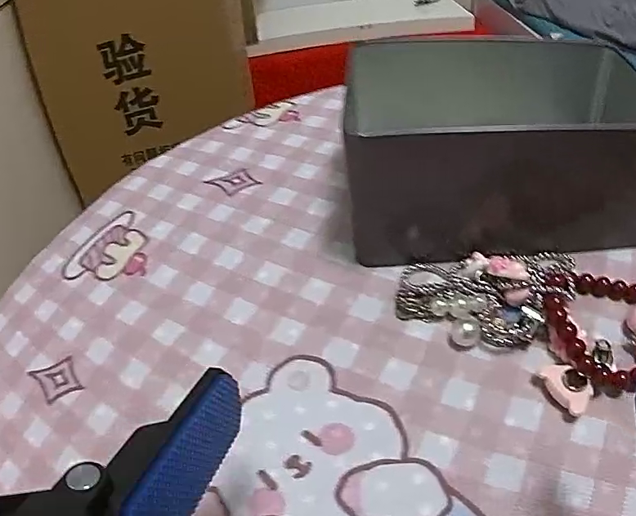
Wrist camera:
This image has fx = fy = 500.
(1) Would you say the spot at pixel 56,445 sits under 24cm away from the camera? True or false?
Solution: true
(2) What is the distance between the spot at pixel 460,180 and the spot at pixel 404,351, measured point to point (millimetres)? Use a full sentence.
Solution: The real-world distance between the spot at pixel 460,180 and the spot at pixel 404,351 is approximately 70mm.
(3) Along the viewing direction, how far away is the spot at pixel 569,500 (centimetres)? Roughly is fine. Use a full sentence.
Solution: The camera sees the spot at pixel 569,500 at a depth of 14cm.
